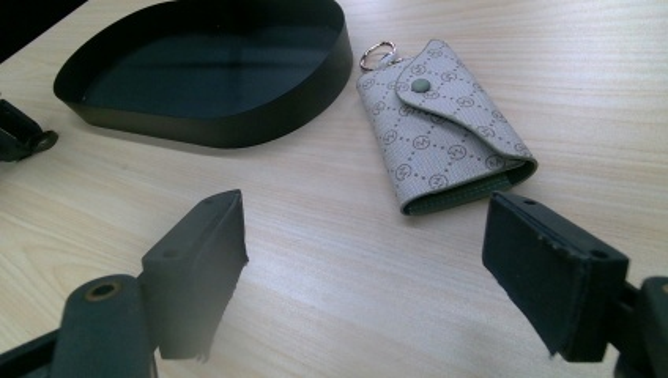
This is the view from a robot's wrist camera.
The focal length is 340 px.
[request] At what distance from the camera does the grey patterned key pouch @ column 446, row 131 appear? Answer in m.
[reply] 0.171 m
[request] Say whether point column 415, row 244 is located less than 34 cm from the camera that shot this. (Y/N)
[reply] Y
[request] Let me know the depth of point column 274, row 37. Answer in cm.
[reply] 31.0 cm
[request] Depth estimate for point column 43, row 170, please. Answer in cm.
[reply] 28.4 cm
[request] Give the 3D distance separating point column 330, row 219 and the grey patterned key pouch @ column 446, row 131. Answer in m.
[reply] 0.075 m
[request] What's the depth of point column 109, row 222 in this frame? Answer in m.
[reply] 0.227 m
